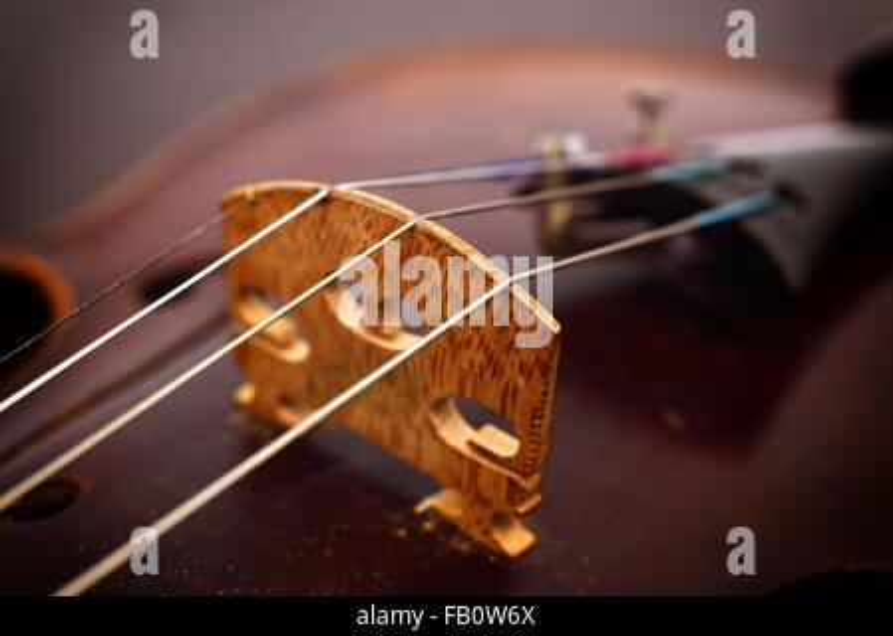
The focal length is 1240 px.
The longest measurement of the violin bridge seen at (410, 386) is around 43 mm.
